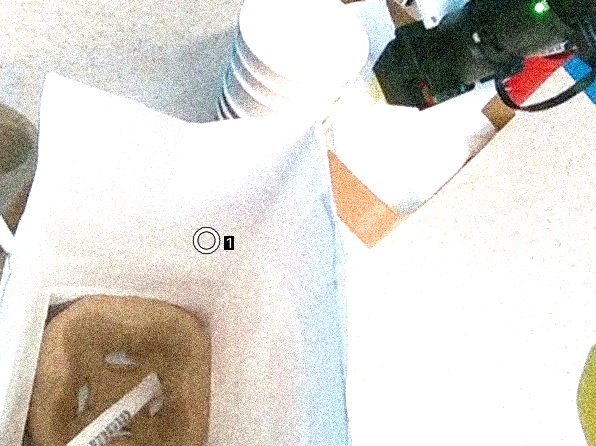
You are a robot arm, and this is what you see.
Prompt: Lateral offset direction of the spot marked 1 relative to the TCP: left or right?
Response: left

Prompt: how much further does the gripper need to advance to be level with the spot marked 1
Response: about 19.8 cm

